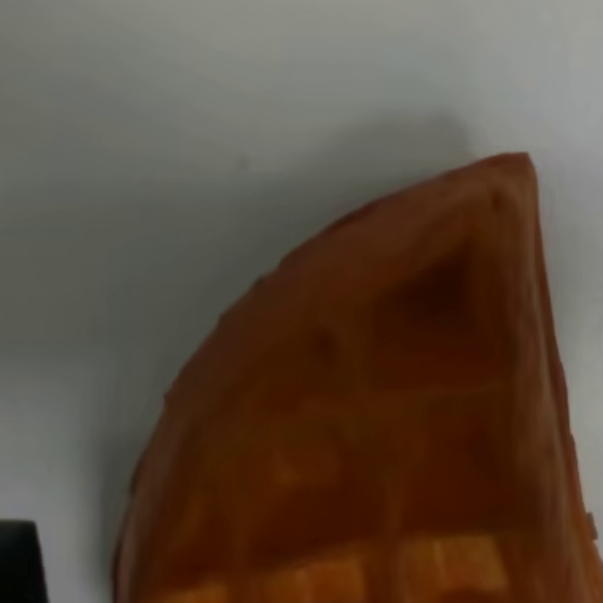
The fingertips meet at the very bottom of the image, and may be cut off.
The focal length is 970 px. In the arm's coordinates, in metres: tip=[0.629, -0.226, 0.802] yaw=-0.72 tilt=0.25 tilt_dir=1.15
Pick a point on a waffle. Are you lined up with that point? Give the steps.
Waffle: at (355, 513)
Spot straight below the gripper: (409, 526)
Gap right in the picture ≈ -0.008 m
Gap up in the picture ≈ 0.002 m
Picture right, in the arm's axes = (cos(yaw), sin(yaw)) = (cos(-0.72), sin(-0.72)) = (0.752, -0.659)
Picture up, in the arm's axes = (-sin(yaw), cos(yaw)) = (0.659, 0.752)
Move = gap right · picture right + gap up · picture up = -0.008 · (0.752, -0.659) + 0.002 · (0.659, 0.752) = (-0.005, 0.007) m
New position = tip + move = (0.629, -0.226) + (-0.005, 0.007) = (0.624, -0.219) m
Length of the move = √((-0.005)² + 0.007²) = 0.009 m
Lined up (within 0.02 m)? 0.009 < 0.02, so yes
